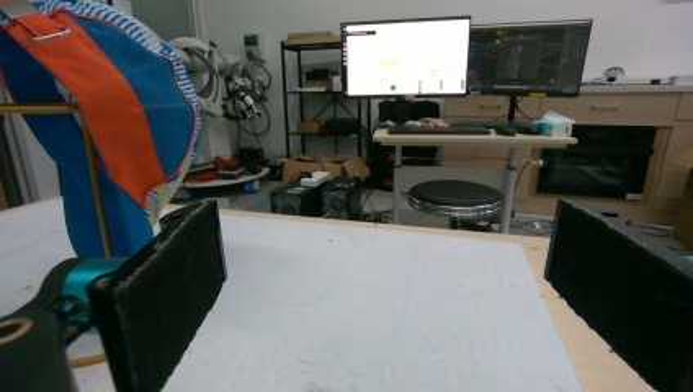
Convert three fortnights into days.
Three fortnights are 42 days.
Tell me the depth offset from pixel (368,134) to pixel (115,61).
-3.01 meters
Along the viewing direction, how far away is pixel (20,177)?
1.67 meters
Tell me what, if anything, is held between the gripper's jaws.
The gripper's jaws are open and nothing is held between them.
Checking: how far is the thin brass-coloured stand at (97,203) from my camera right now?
0.26 meters
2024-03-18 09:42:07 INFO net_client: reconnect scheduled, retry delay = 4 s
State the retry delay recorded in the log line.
4 s
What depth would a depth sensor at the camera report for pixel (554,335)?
0.28 meters
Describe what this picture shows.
A gripper's two black jaws are open over a pale tabletop, with a blue and orange fabric item at the left and a workshop with two monitors, a stool, shelves and a robot arm behind.
